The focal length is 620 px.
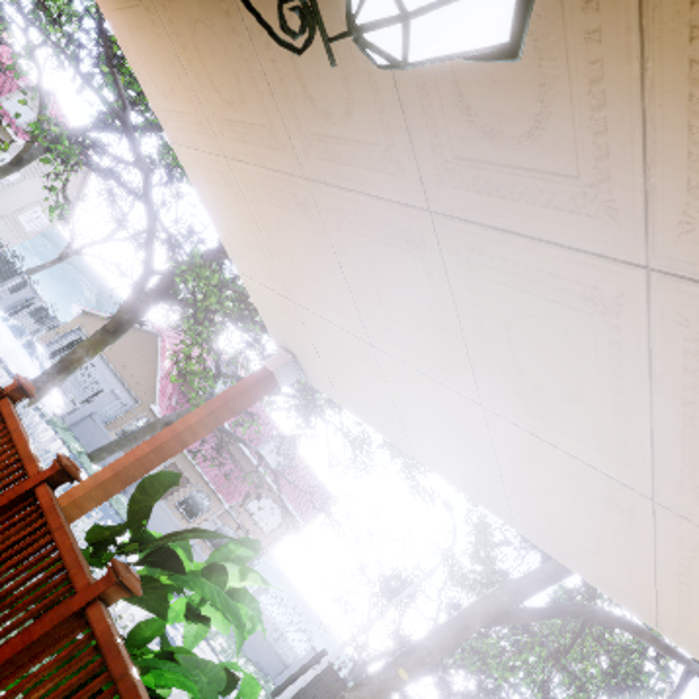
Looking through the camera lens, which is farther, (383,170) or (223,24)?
(223,24)

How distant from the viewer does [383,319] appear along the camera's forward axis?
3.46 meters

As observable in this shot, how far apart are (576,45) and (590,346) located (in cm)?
91

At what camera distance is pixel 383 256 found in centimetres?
306

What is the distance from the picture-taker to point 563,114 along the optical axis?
1721 mm

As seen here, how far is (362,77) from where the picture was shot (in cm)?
245

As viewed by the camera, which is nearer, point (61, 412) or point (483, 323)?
point (483, 323)

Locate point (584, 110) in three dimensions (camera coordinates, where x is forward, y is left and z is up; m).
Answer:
(1.65, -0.61, 0.60)

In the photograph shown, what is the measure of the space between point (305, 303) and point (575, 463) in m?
2.38

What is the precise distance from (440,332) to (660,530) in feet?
4.35

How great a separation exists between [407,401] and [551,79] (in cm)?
237

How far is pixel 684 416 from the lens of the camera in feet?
6.08

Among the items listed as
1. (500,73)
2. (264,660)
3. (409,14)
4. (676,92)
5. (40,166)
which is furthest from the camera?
(40,166)

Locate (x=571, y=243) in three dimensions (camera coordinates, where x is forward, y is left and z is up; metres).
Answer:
(1.93, -0.69, 0.32)

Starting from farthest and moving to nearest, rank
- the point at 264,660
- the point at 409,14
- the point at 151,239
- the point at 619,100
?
the point at 264,660 > the point at 151,239 > the point at 619,100 > the point at 409,14

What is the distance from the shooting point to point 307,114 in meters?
2.95

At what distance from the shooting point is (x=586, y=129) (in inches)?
66.0

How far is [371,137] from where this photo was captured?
2603 millimetres

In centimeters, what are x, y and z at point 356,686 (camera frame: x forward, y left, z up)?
(871, -9, -504)

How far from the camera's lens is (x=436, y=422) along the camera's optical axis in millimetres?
3629

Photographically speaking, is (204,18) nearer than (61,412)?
Yes

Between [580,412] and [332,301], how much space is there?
197 cm

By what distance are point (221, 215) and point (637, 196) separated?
3.69 m
